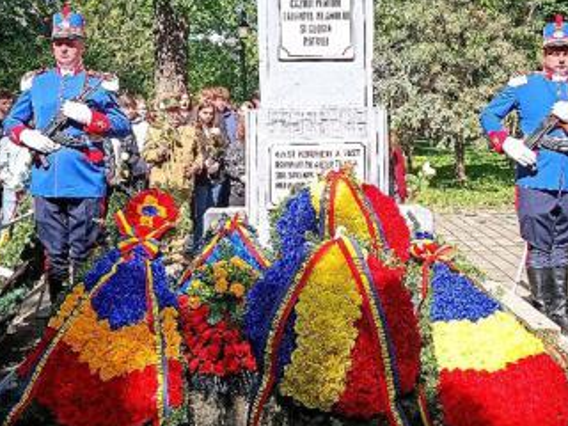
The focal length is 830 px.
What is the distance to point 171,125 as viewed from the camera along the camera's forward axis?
9.97 m

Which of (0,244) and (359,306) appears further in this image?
(0,244)

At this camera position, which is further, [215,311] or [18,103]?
[18,103]

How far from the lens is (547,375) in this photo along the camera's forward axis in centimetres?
418

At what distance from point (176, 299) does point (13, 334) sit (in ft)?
8.04

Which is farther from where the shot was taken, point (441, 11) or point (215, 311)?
point (441, 11)

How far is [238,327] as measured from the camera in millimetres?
4763

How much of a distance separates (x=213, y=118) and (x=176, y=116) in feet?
1.52

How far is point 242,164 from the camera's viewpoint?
990cm

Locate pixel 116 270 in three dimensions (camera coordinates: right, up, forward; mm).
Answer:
(-908, -307, 4575)

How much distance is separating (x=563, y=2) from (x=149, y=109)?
49.7 ft

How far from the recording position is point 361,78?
22.3 feet

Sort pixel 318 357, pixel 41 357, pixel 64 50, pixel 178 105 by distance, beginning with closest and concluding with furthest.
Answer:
pixel 318 357, pixel 41 357, pixel 64 50, pixel 178 105

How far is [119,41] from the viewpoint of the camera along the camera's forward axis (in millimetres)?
41432

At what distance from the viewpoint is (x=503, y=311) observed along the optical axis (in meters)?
4.30

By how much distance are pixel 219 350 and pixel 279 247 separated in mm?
657

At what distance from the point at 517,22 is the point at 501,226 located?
825 cm

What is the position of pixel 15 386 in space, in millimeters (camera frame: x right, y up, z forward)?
(-1544, -984, 4922)

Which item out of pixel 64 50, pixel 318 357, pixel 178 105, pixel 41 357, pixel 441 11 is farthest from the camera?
pixel 441 11

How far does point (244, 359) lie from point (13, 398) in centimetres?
132

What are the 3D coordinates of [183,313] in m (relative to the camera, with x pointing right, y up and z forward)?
(-0.56, -0.55, 4.75)

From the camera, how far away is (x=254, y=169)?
6602mm

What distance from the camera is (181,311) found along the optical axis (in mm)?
4755
